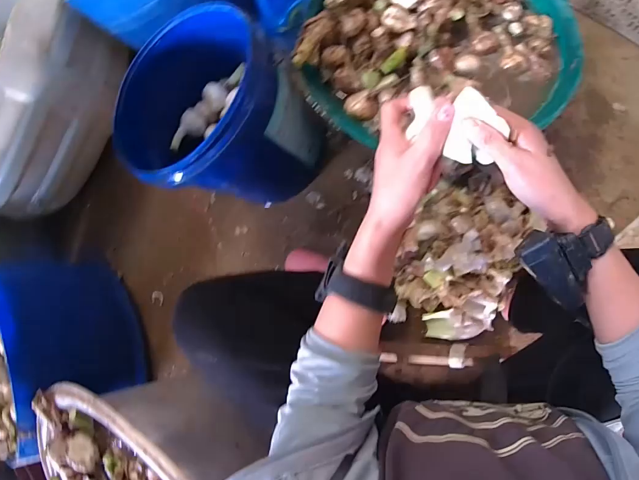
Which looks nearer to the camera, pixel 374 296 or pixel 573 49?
pixel 374 296

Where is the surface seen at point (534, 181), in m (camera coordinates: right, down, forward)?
(0.165, -0.047, 0.254)

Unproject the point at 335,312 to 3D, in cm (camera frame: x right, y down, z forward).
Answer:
(1.3, 6.4, 32.9)

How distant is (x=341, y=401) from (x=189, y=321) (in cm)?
23.6

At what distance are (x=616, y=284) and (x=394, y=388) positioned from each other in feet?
1.277

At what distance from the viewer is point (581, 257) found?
0.238 m

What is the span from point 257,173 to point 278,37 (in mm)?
384

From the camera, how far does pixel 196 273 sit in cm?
93.2

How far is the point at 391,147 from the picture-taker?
318 mm

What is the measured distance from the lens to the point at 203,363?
0.421 m

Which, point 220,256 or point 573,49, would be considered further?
point 220,256

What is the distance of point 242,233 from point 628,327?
794 millimetres

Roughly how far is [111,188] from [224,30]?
0.675 metres

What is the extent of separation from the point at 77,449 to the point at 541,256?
2.318ft

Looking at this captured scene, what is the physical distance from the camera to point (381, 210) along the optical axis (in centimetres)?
31.5

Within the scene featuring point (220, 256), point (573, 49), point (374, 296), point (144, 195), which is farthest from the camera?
point (144, 195)

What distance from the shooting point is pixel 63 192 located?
969mm

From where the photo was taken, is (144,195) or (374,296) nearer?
(374,296)

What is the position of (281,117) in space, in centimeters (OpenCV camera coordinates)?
(-6.9, -20.5, 60.8)

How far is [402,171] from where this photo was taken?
1.005 ft

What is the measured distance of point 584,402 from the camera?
29.6 centimetres

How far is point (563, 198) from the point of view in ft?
0.816

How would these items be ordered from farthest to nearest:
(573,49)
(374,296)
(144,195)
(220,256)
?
(144,195), (220,256), (573,49), (374,296)
